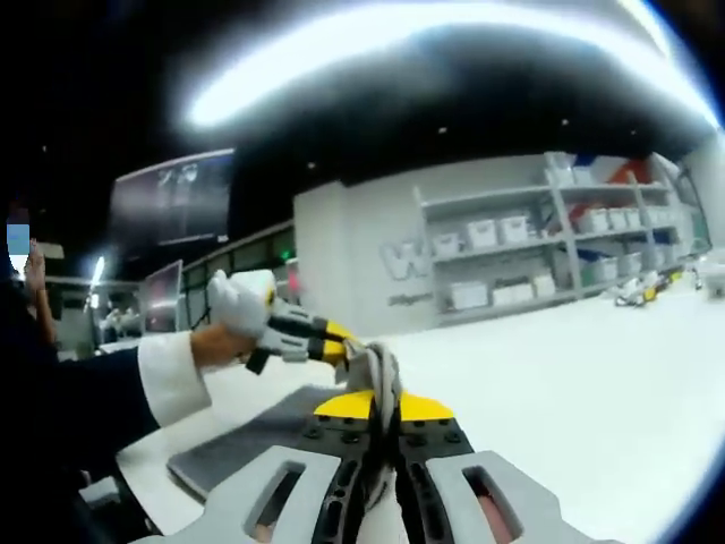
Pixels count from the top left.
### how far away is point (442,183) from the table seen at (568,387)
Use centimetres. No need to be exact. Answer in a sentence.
The distance separating the table seen at (568,387) and point (442,183) is roughly 300 cm.

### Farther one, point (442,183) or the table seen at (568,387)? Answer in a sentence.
Between the table seen at (568,387) and point (442,183), the one that lies farther from the camera is point (442,183).

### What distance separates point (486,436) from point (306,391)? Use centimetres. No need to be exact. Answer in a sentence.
Measured in 3D, the distance from point (486,436) to point (306,391) is 38 cm.

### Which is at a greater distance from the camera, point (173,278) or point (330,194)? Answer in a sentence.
In this photo, of point (173,278) and point (330,194), the more distant one is point (330,194).

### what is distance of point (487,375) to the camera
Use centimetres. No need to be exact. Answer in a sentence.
The distance from the camera to point (487,375) is 40 cm.

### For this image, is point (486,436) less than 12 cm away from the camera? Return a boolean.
false

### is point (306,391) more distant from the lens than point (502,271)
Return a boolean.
false

